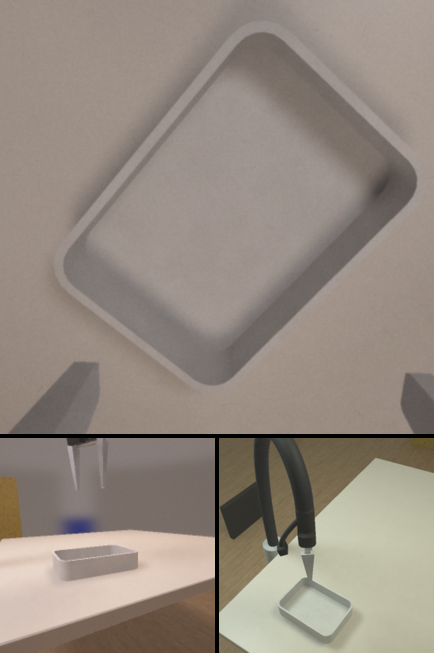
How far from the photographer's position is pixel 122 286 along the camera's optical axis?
327 mm

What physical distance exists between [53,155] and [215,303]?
16.9cm

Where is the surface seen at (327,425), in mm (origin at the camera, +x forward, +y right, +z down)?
(355, 96, 182)

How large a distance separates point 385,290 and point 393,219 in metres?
0.086

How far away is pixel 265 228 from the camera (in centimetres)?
31.3

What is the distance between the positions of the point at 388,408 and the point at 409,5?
1.040 feet

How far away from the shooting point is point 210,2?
0.280 metres

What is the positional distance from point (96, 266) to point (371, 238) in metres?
0.206

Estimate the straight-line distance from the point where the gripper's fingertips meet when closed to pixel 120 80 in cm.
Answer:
25.1

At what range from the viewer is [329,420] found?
1.162ft

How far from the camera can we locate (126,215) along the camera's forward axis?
0.314m

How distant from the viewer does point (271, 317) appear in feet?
1.014

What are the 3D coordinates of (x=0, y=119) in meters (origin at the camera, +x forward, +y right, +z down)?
(0.303, -0.160, -0.072)

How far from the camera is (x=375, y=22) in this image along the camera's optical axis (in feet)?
0.920

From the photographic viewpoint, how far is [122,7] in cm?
28.3

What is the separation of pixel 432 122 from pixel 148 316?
0.257 meters

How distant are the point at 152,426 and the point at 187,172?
0.745 feet

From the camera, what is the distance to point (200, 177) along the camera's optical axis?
30.5cm

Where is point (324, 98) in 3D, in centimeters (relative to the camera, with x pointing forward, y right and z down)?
(28.7, 7.6, -8.3)
